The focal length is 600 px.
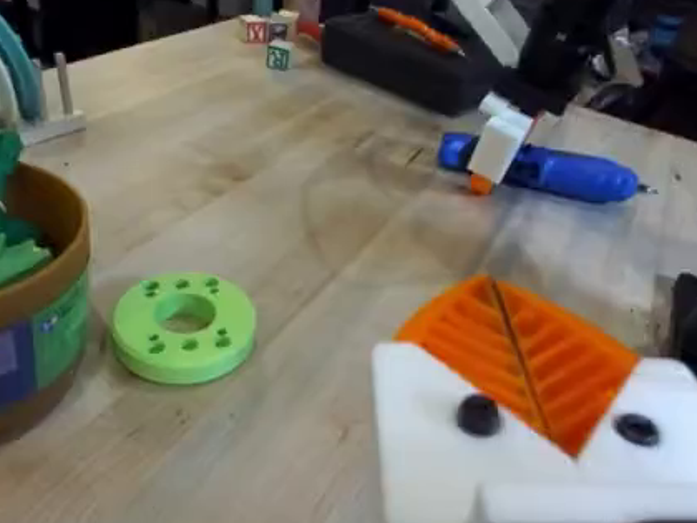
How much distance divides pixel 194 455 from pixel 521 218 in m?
0.397

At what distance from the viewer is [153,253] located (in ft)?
1.496

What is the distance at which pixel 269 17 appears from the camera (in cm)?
91.5

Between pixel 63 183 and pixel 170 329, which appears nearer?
pixel 63 183

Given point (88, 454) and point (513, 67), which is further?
point (513, 67)

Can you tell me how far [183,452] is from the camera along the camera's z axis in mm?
321

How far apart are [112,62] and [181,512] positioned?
2.056 ft

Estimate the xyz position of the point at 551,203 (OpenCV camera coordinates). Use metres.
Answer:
(0.211, -0.060, 0.629)

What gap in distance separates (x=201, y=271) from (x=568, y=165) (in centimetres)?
38.7

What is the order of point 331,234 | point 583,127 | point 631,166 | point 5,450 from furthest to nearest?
point 583,127, point 631,166, point 331,234, point 5,450

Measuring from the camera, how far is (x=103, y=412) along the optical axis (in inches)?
13.09

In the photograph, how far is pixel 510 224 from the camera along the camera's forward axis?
57.5 cm

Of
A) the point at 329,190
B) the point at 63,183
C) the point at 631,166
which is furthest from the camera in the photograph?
the point at 631,166

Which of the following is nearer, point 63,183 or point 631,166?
point 63,183

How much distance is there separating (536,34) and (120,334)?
40.5 centimetres

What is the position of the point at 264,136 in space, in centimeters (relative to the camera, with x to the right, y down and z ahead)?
(-8.9, -13.3, 64.6)

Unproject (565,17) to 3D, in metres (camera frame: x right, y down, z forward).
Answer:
(0.176, -0.198, 0.494)

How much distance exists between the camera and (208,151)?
60.2cm

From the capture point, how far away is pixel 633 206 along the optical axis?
0.651 metres

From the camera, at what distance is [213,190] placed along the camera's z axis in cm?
54.4

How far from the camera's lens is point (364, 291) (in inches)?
18.04

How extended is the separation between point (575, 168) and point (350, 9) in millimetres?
1249
